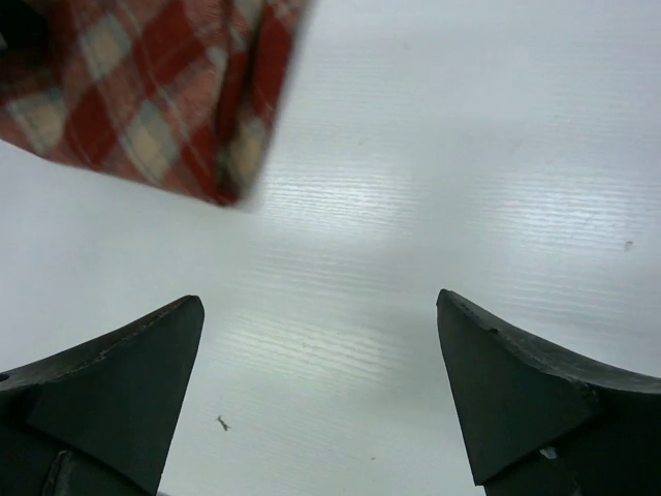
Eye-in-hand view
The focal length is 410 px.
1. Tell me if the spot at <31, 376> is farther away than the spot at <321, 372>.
No.
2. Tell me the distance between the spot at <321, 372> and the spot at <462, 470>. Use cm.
10.6
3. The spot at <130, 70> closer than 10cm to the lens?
No.
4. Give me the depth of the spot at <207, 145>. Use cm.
27.6
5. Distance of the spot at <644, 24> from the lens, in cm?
22.0
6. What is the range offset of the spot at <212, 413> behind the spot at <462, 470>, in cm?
5.4
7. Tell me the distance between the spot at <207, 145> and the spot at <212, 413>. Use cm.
19.6
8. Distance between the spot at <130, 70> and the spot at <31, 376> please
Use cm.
29.1
